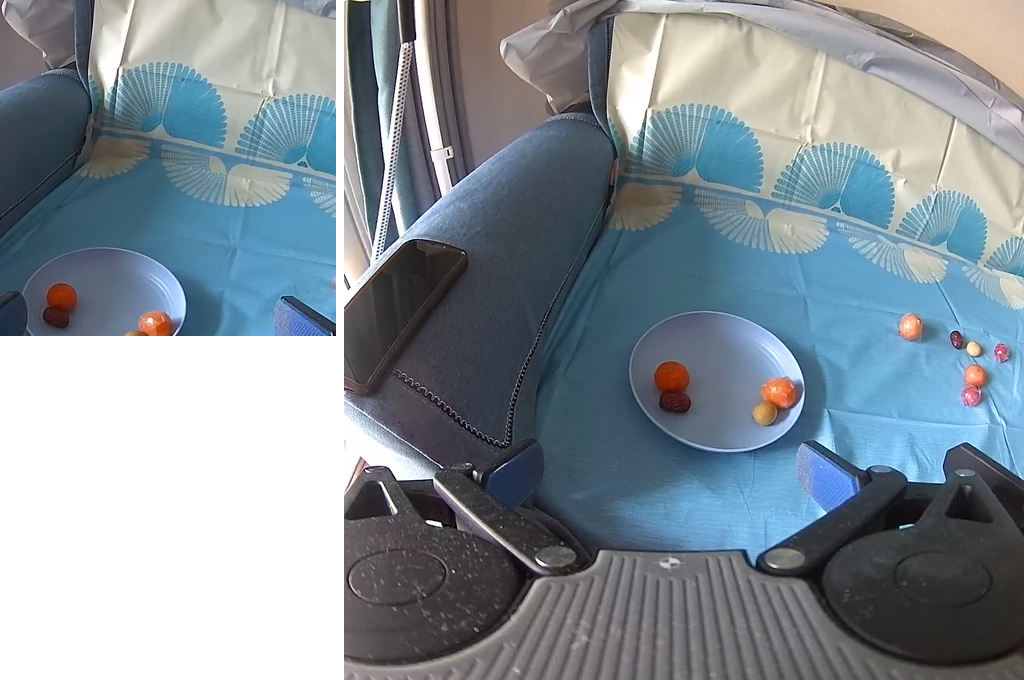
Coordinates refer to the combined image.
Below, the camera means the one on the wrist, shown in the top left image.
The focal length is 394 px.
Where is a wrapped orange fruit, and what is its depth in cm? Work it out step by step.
Location: (155, 325)
Opposite edges: (138, 326), (175, 326)
Span in pixels = 175 - 138 = 37 px
Actual span: about 4.1 cm
Distance from the camera = focal length * actual span / span in pixels = 394 * 4.1 / 37 = 43.7 cm
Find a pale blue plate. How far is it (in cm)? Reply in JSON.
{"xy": [102, 267], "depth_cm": 52.4}
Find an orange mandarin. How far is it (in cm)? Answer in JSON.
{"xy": [62, 295], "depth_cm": 45.3}
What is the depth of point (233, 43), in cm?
72.1
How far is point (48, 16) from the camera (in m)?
0.800
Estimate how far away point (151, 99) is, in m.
0.789
